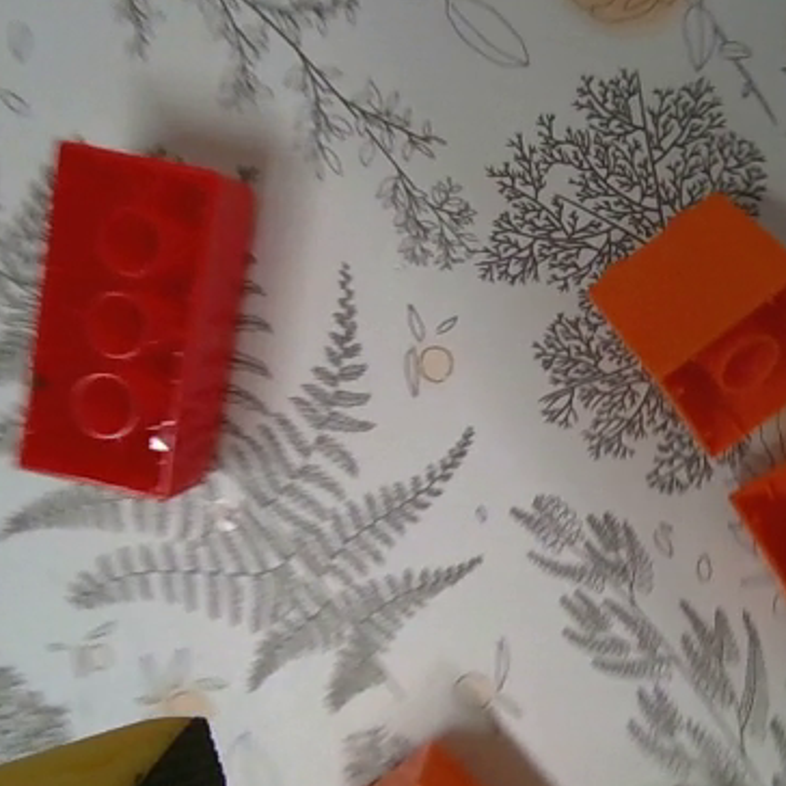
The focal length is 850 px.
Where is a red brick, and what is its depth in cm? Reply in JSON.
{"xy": [134, 318], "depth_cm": 16.0}
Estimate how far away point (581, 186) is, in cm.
17.2
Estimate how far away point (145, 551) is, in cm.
18.9
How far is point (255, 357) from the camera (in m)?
0.181
